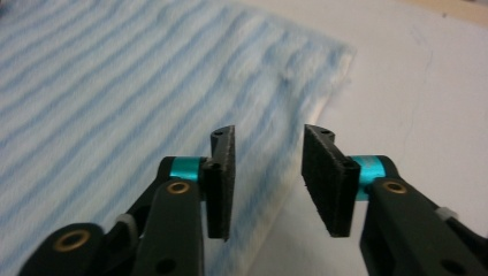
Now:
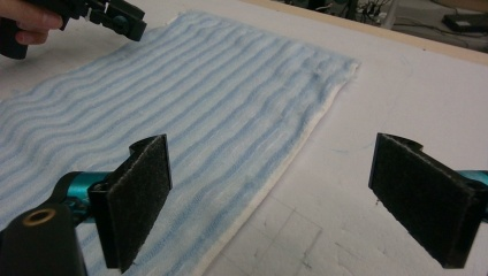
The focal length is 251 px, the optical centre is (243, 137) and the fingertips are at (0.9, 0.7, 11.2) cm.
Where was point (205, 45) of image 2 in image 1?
[108, 24]
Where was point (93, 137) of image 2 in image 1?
out of view
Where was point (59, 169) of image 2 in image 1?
out of view
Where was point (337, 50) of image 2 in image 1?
[319, 24]
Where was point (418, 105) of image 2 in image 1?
[446, 123]
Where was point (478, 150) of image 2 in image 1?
out of view
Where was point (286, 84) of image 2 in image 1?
[237, 100]
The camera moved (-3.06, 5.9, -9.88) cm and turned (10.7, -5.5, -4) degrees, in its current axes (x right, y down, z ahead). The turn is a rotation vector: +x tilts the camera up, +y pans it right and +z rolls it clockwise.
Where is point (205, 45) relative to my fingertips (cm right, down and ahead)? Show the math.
In image 1: (108, 24)
Lens distortion: small
With the camera's turn undone = (108, 24) rotated by (-10.7, 5.5, 4) degrees = (151, 73)
Disparity in x = 151 − 205 = -54 px
Pixels from centre = 151 − 243 = -92 px
Depth = (focal length × move right − pixels from centre × move ahead) / disparity = (251 × (-3.06) − (-92) × (-9.88)) / (-54) = (-768.06 − 908.96) / (-54) = -1677.02 / (-54) = 31.1 cm
Right of the camera = (x − centre x) × depth / focal length = (205 − 243) × 31.1 / 251 = -4.7 cm
Down from the camera = (y − centre y) × depth / focal length = (45 − 137) × 31.1 / 251 = -11.4 cm
Offset = (right, down, depth) − fingertips = (-4.7, -11.4, 31.1) − (0.9, 0.7, 11.2) = (-5.6, -12.1, 19.9) cm
Between the fingers? no
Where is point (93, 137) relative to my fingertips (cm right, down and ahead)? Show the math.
In image 1: out of view, so can't triangulate
Depth ≈ 20.4 cm
Right of the camera = (x − centre x) × depth / focal length = (93 − 243) × 20.4 / 251 = -12.2 cm
Down from the camera = (y − centre y) × depth / focal length = (137 − 137) × 20.4 / 251 = 0.0 cm
Offset = (right, down, depth) − fingertips = (-12.2, 0.0, 20.4) − (0.9, 0.7, 11.2) = (-13.1, -0.7, 9.2) cm
Between the fingers? no
